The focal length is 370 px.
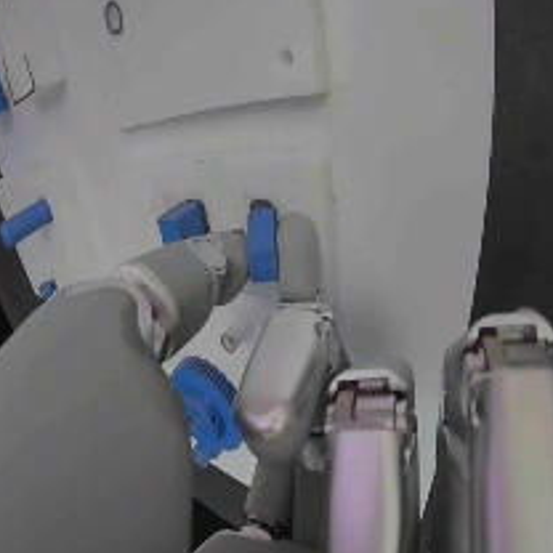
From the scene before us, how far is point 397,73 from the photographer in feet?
0.327

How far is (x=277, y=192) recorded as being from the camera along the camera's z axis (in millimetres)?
132

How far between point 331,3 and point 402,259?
0.070m

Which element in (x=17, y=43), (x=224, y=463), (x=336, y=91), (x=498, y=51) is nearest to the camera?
(x=498, y=51)

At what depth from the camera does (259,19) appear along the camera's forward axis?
0.349 ft

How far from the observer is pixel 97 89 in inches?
6.52

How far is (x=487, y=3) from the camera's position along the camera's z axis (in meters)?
0.079

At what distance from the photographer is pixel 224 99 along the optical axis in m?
0.125

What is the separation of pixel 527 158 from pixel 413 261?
4.7cm

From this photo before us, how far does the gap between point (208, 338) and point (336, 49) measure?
14.4 centimetres

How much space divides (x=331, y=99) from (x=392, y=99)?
20mm

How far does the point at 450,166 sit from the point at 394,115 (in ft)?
0.067

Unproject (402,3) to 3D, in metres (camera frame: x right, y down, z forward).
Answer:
(0.036, -0.061, 0.090)

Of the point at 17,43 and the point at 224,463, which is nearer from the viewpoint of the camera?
the point at 17,43

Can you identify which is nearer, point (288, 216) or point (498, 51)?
point (498, 51)

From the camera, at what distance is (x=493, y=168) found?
0.096 metres

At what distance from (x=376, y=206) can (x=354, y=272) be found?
0.024 meters

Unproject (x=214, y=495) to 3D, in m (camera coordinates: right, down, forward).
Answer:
(-0.055, 0.161, 0.306)

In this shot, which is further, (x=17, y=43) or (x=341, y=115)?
(x=17, y=43)

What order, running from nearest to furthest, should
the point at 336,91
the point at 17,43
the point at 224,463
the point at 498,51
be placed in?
1. the point at 498,51
2. the point at 336,91
3. the point at 17,43
4. the point at 224,463

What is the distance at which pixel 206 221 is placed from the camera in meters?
0.154

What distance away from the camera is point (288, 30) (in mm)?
104

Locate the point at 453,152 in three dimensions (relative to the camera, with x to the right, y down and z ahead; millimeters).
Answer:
(52, -30, 101)
